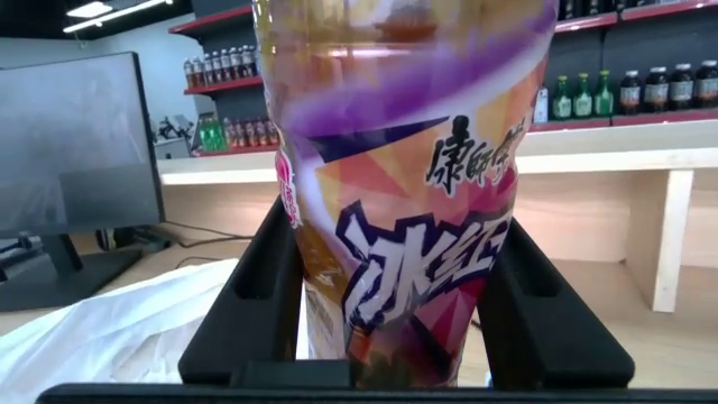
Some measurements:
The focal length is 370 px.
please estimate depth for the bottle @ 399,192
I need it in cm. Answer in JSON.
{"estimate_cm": 6.8}
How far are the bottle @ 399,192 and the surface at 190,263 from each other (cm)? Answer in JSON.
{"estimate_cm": 71.6}
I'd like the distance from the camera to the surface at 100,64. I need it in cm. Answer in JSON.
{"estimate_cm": 60.3}
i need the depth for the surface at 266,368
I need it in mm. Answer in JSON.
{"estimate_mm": 63}
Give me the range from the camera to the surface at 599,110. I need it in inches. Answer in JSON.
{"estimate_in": 64.6}
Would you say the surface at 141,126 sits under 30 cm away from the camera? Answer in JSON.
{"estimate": false}
